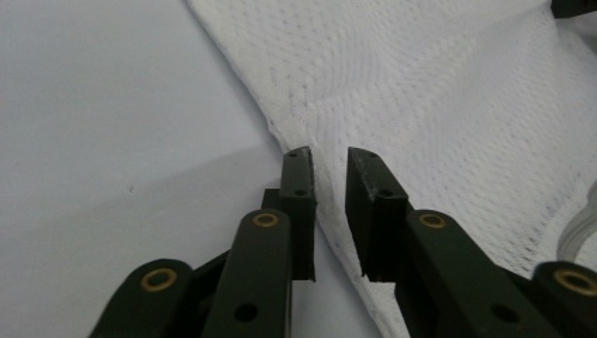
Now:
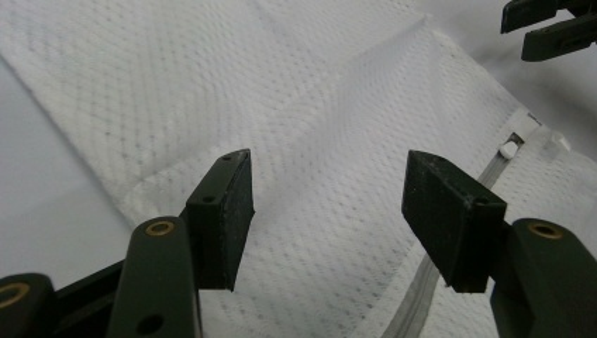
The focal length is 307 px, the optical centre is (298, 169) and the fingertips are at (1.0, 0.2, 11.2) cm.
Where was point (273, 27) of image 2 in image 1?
out of view
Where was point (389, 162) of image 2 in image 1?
[514, 141]
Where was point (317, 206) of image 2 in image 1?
[448, 177]
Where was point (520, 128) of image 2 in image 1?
out of view
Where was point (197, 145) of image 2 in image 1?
[342, 86]
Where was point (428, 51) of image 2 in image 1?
[549, 35]
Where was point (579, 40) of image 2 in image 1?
out of view
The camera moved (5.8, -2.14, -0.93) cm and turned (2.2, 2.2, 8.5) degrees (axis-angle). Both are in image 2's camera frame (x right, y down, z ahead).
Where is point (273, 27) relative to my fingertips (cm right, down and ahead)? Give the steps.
Match in image 1: out of view, so can't triangulate
Depth by eye ≈ 20.1 cm
Right of the camera = (x - centre x) · depth / focal length = (273 - 298) · 20.1 / 307 = -1.6 cm
Down from the camera = (y - centre y) · depth / focal length = (27 - 169) · 20.1 / 307 = -9.3 cm
Offset = (right, down, depth) - fingertips = (-1.6, -9.3, 20.1) - (1.0, 0.2, 11.2) = (-2.6, -9.5, 8.9) cm
Between the fingers? no
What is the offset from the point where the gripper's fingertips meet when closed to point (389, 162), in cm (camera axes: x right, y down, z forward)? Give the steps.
Match in image 1: (514, 141)
Lens distortion: small
Without the rotation = (514, 141) rotated by (-2.2, -2.2, -8.5) degrees = (491, 124)
Shift in x = 491 - 389 = 102 px
Pixels from centre = 491 - 298 = 193 px
Depth = (focal length · move right - pixels from centre · move ahead) / shift = (307 · 5.8 - 193 · (-0.93)) / 102 = (1780.6 - (-179.49)) / 102 = 1960.09 / 102 = 19.2 cm
Right of the camera = (x - centre x) · depth / focal length = (389 - 298) · 19.2 / 307 = 5.7 cm
Down from the camera = (y - centre y) · depth / focal length = (162 - 169) · 19.2 / 307 = -0.4 cm
Offset = (right, down, depth) - fingertips = (5.7, -0.4, 19.2) - (1.0, 0.2, 11.2) = (4.7, -0.6, 8.0) cm
Between the fingers? no
